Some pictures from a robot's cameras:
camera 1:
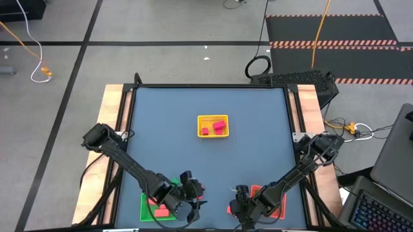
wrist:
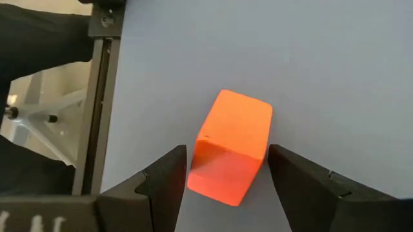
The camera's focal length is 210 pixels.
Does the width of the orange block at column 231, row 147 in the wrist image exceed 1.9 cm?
Yes
